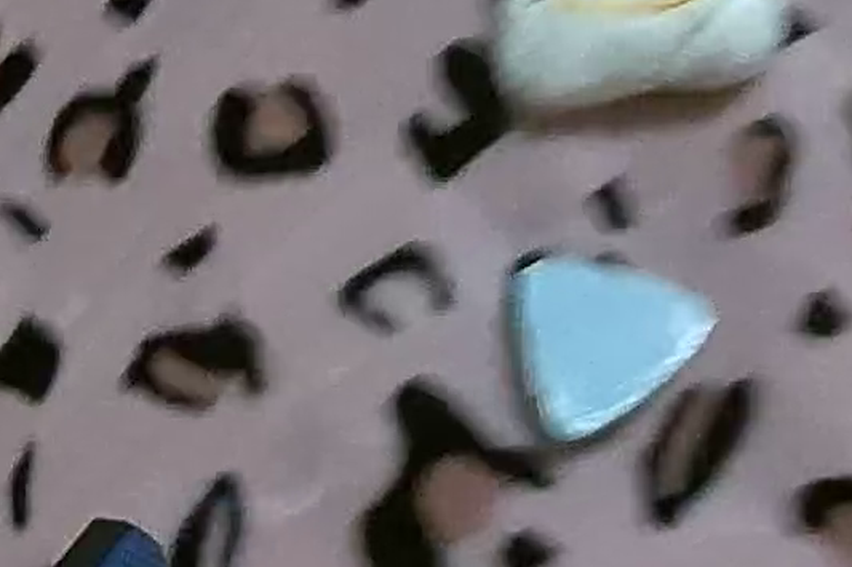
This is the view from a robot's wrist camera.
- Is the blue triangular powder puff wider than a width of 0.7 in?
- yes
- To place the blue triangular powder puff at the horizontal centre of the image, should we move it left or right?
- left
